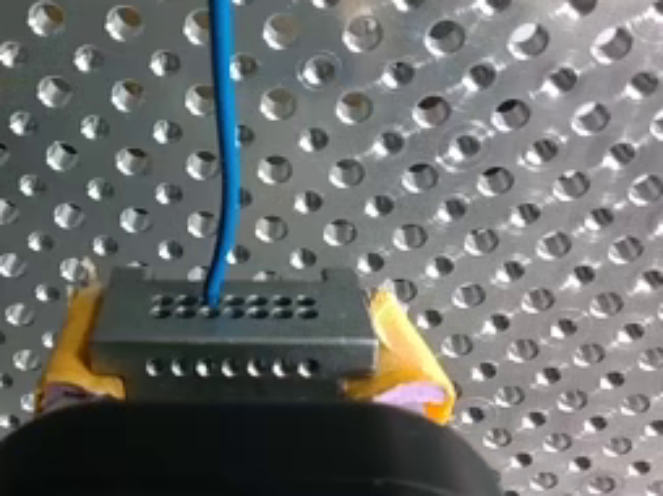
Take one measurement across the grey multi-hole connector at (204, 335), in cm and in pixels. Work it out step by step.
True span ≈ 4.1 cm
Opposite edges: (92, 335), (374, 335)
Span in pixels = 374 − 92 = 282 px
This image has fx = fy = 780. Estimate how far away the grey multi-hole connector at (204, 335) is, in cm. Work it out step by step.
Distance from the camera = focal length × true span / span in pixels = 780 × 4.1 / 282 = 11.3 cm
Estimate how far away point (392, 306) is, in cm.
13.1
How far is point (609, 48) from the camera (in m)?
0.20
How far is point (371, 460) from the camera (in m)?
0.07
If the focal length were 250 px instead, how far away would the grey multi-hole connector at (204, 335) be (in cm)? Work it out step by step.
Distance from the camera = focal length × true span / span in pixels = 250 × 4.1 / 282 = 3.6 cm
